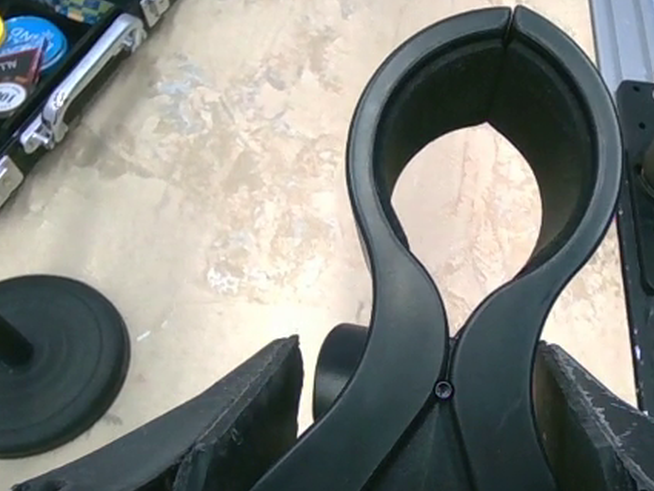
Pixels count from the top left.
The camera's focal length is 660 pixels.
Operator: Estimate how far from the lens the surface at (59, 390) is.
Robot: That's 16.2 inches.
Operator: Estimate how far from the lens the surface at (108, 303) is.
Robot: That's 17.5 inches.
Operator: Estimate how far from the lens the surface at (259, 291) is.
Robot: That's 17.9 inches.
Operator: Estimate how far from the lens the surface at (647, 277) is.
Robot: That's 17.6 inches.
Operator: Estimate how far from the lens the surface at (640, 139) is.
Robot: That's 19.8 inches.
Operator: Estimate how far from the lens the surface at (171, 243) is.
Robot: That's 18.6 inches.
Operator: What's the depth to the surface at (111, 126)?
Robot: Roughly 20.4 inches.
